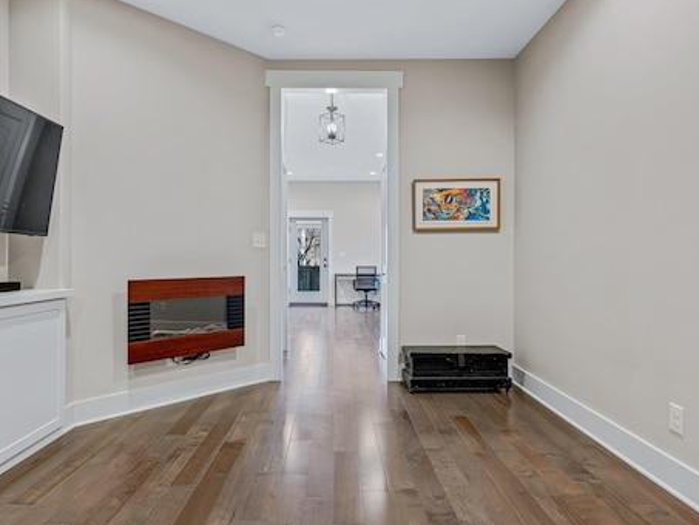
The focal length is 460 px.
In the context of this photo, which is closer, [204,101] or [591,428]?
[591,428]

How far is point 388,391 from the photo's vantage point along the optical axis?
367 centimetres

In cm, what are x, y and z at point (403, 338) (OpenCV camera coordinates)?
(46, 66, 399)

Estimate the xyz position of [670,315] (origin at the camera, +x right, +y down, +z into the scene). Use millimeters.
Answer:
(1478, 245, 2164)

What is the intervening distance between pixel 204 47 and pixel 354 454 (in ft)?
10.3

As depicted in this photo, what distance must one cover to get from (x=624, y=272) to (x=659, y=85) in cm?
94

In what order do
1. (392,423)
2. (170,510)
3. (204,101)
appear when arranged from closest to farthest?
(170,510)
(392,423)
(204,101)

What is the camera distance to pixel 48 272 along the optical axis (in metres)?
2.67

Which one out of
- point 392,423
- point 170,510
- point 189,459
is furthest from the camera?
point 392,423

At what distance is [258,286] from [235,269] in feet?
0.84

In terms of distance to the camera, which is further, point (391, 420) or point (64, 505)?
point (391, 420)

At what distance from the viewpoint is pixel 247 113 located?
377cm

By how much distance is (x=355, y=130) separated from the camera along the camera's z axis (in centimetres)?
640

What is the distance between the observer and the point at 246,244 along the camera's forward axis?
12.3 ft

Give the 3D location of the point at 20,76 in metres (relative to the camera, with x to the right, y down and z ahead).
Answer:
(-1.99, -1.13, 2.68)

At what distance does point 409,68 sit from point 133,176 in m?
2.45

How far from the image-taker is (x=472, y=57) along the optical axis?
394cm

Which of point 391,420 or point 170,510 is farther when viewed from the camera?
point 391,420

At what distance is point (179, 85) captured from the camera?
3.36 metres

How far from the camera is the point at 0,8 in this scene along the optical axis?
262 cm

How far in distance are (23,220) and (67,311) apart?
66cm

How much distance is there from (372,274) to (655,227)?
7.79 metres

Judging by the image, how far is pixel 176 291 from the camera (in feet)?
10.7
